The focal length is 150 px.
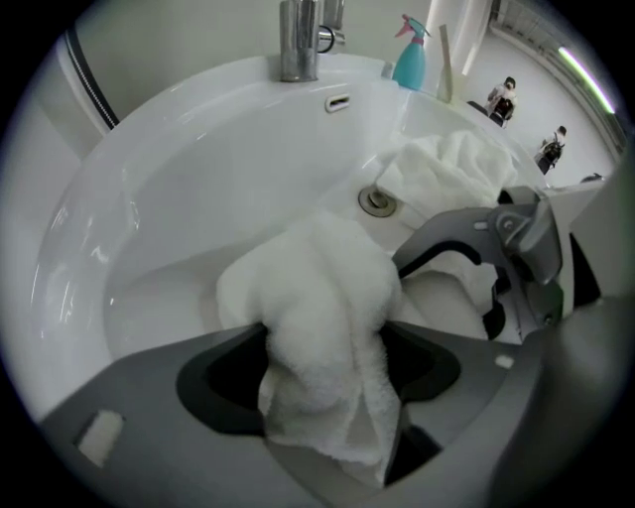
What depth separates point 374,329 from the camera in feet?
0.31

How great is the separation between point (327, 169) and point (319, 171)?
0.051 ft

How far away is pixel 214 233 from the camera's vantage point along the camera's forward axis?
11.4cm

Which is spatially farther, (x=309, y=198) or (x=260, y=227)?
(x=309, y=198)

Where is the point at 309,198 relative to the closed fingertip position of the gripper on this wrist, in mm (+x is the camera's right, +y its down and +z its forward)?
(-22, -120, 73)

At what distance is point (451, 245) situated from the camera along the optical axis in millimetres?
77

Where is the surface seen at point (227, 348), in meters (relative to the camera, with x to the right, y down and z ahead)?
(-0.049, 0.052, 0.063)

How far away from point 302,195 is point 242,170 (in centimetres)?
7.9

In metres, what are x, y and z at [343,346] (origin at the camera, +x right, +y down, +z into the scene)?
(0.015, 0.063, 0.087)

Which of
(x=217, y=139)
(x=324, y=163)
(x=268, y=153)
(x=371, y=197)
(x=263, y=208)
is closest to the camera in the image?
(x=217, y=139)

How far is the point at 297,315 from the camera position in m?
0.10

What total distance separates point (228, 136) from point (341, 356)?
17.6cm

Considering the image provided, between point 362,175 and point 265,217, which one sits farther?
point 362,175

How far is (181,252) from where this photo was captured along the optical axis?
97 millimetres

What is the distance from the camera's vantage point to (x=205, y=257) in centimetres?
11.6

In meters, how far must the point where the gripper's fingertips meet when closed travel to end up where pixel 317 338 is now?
0.03

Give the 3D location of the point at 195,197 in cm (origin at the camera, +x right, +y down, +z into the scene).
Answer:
(-9.2, -4.0, 8.8)

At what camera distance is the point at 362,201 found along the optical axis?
21.2 centimetres

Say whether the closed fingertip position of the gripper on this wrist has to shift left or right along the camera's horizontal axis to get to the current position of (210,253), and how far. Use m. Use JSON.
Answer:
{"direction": "left", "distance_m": 0.108}

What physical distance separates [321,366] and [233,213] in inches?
5.42

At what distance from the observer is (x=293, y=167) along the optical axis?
141 millimetres

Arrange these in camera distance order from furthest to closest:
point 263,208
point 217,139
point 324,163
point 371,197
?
point 371,197 → point 324,163 → point 263,208 → point 217,139

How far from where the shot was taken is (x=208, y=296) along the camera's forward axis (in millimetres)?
129

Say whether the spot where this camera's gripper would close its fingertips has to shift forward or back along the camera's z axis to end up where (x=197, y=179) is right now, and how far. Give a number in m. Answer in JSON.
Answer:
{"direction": "back", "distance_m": 0.027}

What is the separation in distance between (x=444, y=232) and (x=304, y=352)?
0.12m

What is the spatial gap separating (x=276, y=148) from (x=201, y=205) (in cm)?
8.1

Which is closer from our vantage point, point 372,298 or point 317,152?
point 372,298
